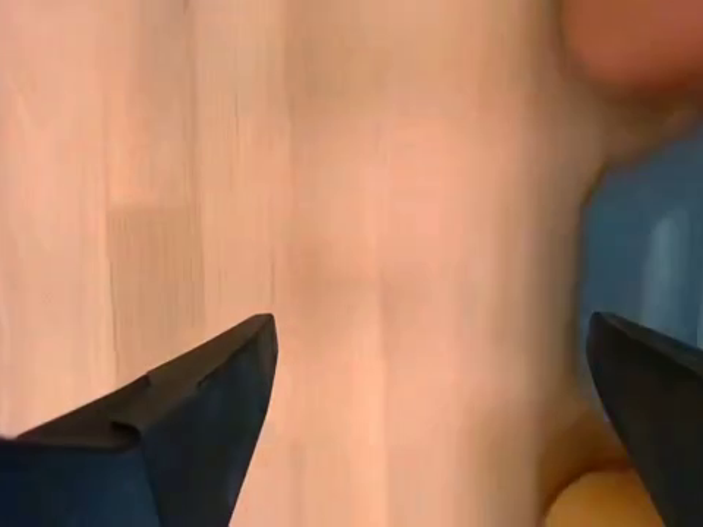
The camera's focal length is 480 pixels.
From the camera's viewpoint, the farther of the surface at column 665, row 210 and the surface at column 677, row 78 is the surface at column 677, row 78.
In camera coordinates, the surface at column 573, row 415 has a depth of 283 mm.
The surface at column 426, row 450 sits 276 mm from the camera.
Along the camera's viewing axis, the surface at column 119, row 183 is 257 mm out.
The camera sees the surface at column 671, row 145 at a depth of 208 mm.
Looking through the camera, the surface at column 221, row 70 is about 260 mm away.
